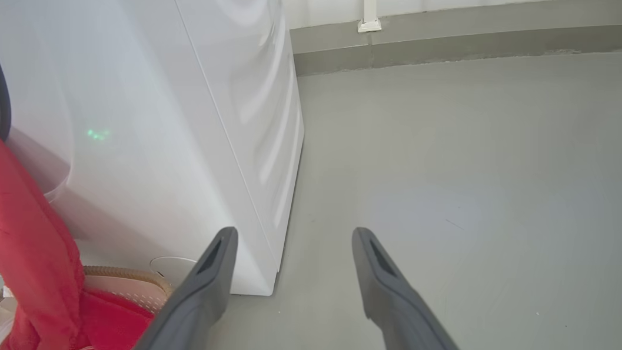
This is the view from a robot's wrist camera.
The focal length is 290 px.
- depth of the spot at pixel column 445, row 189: 519 millimeters
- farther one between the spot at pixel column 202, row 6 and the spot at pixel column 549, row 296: The spot at pixel column 549, row 296
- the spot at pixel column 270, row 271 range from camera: 376 millimeters
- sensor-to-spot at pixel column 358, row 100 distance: 780 millimeters
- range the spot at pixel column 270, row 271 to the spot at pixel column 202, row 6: 307 millimeters
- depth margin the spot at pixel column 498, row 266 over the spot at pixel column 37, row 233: 174 millimeters
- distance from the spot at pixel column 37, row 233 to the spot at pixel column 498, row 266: 533 millimeters
